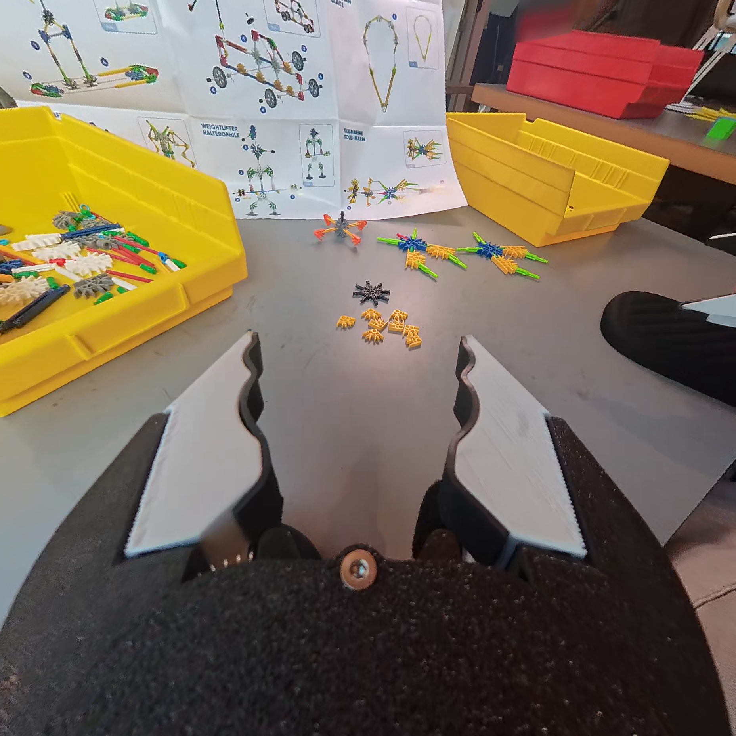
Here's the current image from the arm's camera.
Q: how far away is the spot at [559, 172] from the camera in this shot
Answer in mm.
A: 395 millimetres.
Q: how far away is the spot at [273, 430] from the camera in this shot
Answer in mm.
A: 225 millimetres.
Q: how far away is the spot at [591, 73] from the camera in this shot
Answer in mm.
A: 593 millimetres.
